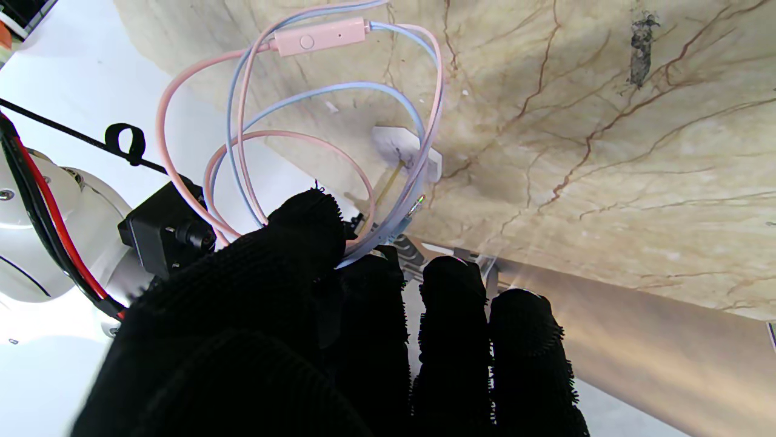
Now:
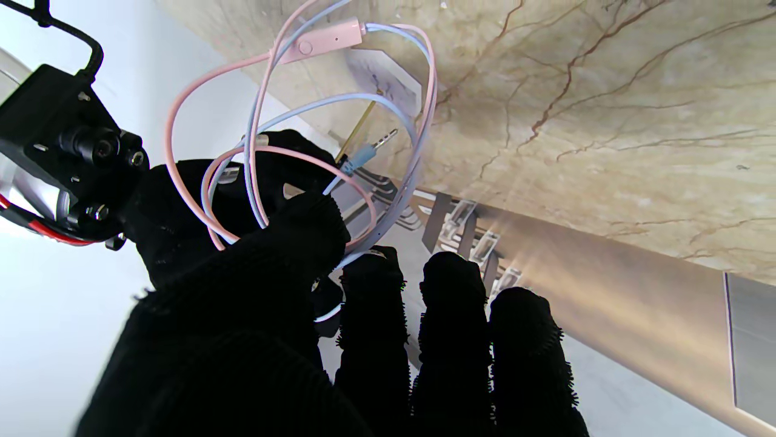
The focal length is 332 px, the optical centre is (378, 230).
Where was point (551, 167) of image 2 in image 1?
[574, 225]
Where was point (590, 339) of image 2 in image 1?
[637, 399]
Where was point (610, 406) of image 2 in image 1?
out of view
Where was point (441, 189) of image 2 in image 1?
[459, 244]
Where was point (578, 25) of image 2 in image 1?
[594, 107]
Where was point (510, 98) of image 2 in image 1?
[530, 165]
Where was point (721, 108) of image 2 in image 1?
[742, 173]
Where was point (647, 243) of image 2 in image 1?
[681, 295]
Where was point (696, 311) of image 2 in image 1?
[746, 365]
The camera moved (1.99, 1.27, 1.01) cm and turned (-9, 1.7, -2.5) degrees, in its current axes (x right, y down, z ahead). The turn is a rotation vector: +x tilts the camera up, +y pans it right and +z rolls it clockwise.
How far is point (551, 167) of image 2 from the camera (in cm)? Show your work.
Match in image 1: (574, 225)
Lens distortion: small
With the camera's turn undone = (574, 225) rotated by (9, -1.7, 2.5) degrees = (564, 181)
Parallax in y = 181 − 167 = 14 px
Pixels from centre = 181 − 230 = -49 px
Depth = (focal length × move down − pixels from centre × move ahead) / parallax = (332 × 1.27 − (-49) × 1.01) / 14 = (421.64 − (-49.49)) / 14 = 471.13 / 14 = 33.7 cm
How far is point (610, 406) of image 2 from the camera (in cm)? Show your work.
Match in image 1: out of view, so can't triangulate
Estimated depth ≈ 37.4 cm
